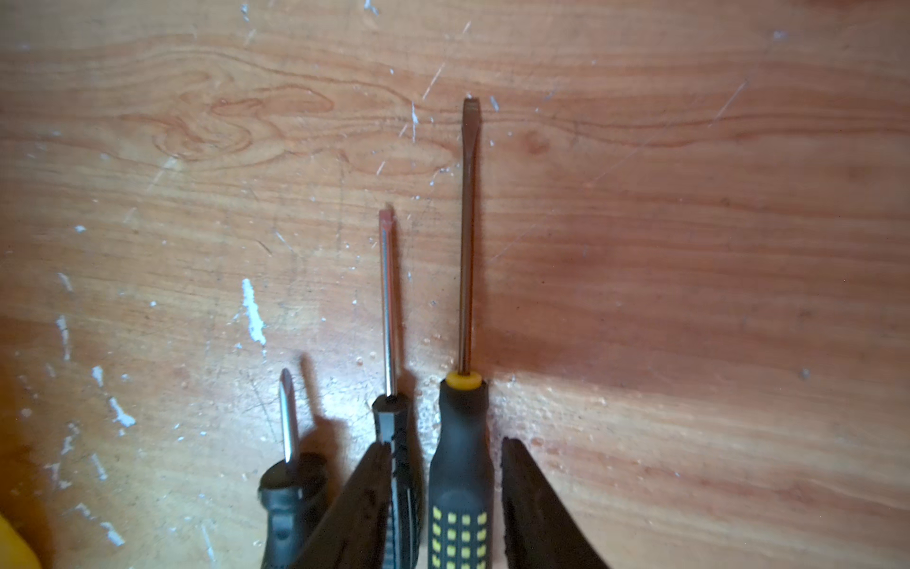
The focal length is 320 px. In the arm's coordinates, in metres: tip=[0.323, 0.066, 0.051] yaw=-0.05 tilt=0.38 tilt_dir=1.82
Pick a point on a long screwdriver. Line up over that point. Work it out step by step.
Long screwdriver: at (459, 492)
Where the gripper would land: (455, 423)
Offset right in the picture ≈ 0.002 m
Offset up in the picture ≈ -0.021 m
Picture right, in the arm's axes = (cos(yaw), sin(yaw)) = (cos(-0.05), sin(-0.05)) = (0.999, -0.050)
Picture up, in the arm's axes = (-sin(yaw), cos(yaw)) = (0.050, 0.999)
Move = offset right × picture right + offset up × picture up = 0.002 × (0.999, -0.050) + (-0.021) × (0.050, 0.999) = (0.001, -0.021) m
Goal = tip + move = (0.323, 0.066) + (0.001, -0.021) = (0.324, 0.045) m
Distance to move = √(0.001² + (-0.021)²) = 0.021 m
Lined up before the move (within 0.02 m)? 0.021 ≥ 0.02, so no
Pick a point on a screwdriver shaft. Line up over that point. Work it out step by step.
Screwdriver shaft: at (386, 212)
Where the gripper would land: (455, 423)
Offset right in the picture ≈ -0.030 m
Offset up in the picture ≈ 0.072 m
Picture right, in the arm's axes = (cos(yaw), sin(yaw)) = (cos(-0.05), sin(-0.05)) = (0.999, -0.050)
Picture up, in the arm's axes = (-sin(yaw), cos(yaw)) = (0.050, 0.999)
Move = offset right × picture right + offset up × picture up = -0.030 × (0.999, -0.050) + 0.072 × (0.050, 0.999) = (-0.026, 0.073) m
Goal = tip + move = (0.323, 0.066) + (-0.026, 0.073) = (0.297, 0.139) m
Distance to move = √((-0.026)² + 0.073²) = 0.077 m
Lined up before the move (within 0.02 m)? 0.077 ≥ 0.02, so no
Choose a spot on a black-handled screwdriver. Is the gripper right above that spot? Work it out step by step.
Black-handled screwdriver: at (292, 482)
Where the gripper would land: (455, 423)
Offset right in the picture ≈ -0.064 m
Offset up in the picture ≈ -0.026 m
Picture right, in the arm's axes = (cos(yaw), sin(yaw)) = (cos(-0.05), sin(-0.05)) = (0.999, -0.050)
Picture up, in the arm's axes = (-sin(yaw), cos(yaw)) = (0.050, 0.999)
Move = offset right × picture right + offset up × picture up = -0.064 × (0.999, -0.050) + (-0.026) × (0.050, 0.999) = (-0.065, -0.023) m
Goal = tip + move = (0.323, 0.066) + (-0.065, -0.023) = (0.258, 0.043) m
Distance to move = √((-0.065)² + (-0.023)²) = 0.069 m
Lined up (within 0.02 m)? 0.069 ≥ 0.02, so no
